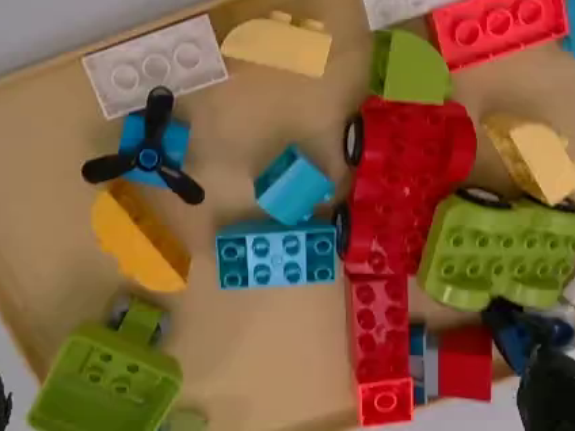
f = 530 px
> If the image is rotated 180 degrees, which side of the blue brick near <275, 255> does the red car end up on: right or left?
left
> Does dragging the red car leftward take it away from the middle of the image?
no
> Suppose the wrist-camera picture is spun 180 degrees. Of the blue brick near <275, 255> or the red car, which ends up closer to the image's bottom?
the red car
